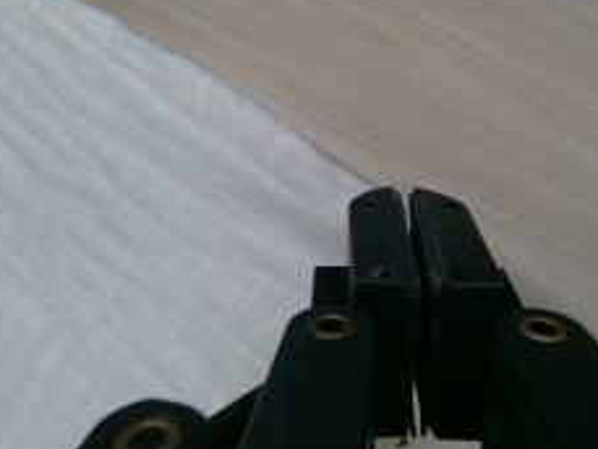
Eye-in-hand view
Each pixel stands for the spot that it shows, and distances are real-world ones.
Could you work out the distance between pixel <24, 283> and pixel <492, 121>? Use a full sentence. In the real scene, pixel <24, 283> and pixel <492, 121> are separated by 171 millimeters, point to point.
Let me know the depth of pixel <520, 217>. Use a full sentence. Pixel <520, 217> lies at roughly 183 millimeters from the camera.
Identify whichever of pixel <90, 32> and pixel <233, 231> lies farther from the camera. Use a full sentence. Comparing pixel <233, 231> and pixel <90, 32>, the more distant object is pixel <90, 32>.
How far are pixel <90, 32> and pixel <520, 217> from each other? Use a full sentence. Pixel <90, 32> and pixel <520, 217> are 198 millimeters apart.
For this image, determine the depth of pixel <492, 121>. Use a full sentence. In this image, the depth of pixel <492, 121> is roughly 203 millimeters.
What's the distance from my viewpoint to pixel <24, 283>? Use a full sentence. Seen from the camera, pixel <24, 283> lies at a depth of 194 millimeters.
